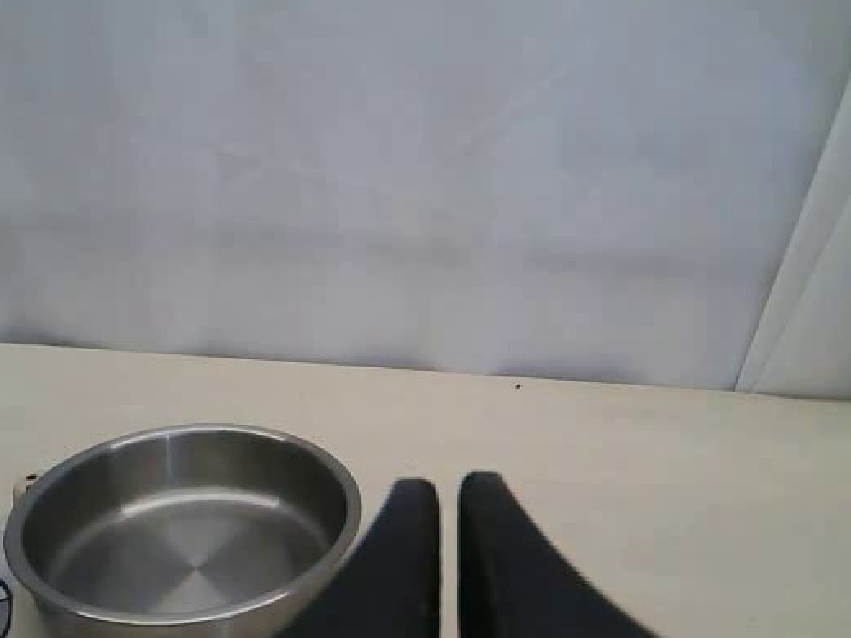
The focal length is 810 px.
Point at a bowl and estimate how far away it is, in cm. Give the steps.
Pixel: (138, 633)
Edges: (11, 570), (359, 525)
Size in the image = sqrt((359 - 11)^2 + (570 - 525)^2) = 351 px
Real size ≈ 16.7 cm
Distance from the camera = focal length * real size / size in the image = 810 * 16.7 / 351 = 38.5 cm
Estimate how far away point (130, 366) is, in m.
0.686
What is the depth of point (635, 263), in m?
0.675
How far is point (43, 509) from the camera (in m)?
0.436
